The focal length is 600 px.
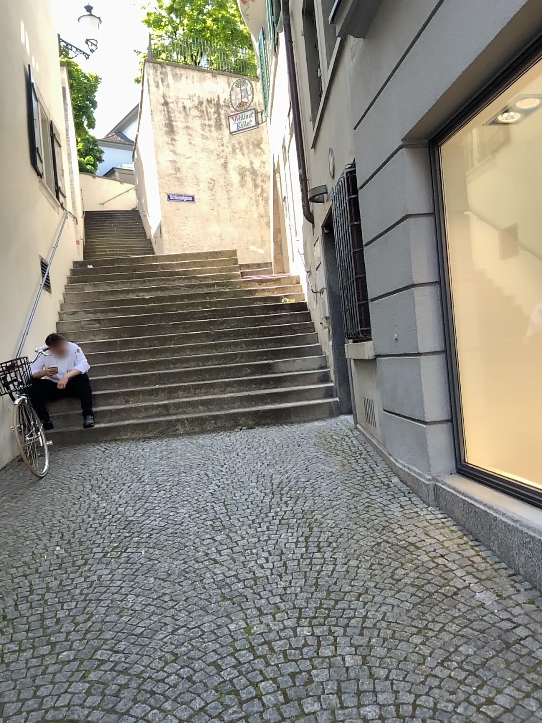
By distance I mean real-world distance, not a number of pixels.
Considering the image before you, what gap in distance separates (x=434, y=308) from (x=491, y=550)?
1.38 metres

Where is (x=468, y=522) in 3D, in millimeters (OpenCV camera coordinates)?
(986, 818, 3029)

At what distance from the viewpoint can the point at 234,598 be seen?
2.62 m

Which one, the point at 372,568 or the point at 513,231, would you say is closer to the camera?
the point at 372,568

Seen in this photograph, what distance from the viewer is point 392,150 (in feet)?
11.8

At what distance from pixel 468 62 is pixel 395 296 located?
151 centimetres

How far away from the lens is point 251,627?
2.37 metres

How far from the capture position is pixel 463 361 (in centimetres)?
357

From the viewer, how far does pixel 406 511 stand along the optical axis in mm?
3447

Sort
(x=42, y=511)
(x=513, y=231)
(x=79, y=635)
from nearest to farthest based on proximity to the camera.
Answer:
(x=79, y=635)
(x=513, y=231)
(x=42, y=511)

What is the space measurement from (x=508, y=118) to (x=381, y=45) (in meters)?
0.89

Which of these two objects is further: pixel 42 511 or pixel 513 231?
pixel 42 511

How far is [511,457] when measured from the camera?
3555 millimetres

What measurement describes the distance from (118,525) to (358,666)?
80.8 inches

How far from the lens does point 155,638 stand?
7.72ft

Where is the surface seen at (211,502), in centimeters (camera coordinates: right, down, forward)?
(-40, 95, 398)

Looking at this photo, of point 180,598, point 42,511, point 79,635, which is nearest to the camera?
point 79,635

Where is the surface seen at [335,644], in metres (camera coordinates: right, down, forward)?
(0.23, 1.04, 2.20)

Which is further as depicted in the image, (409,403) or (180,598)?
(409,403)

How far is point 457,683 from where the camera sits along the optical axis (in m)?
1.92

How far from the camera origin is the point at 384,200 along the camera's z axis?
3.86 meters

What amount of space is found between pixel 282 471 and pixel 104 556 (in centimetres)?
169

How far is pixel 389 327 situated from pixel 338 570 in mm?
1724
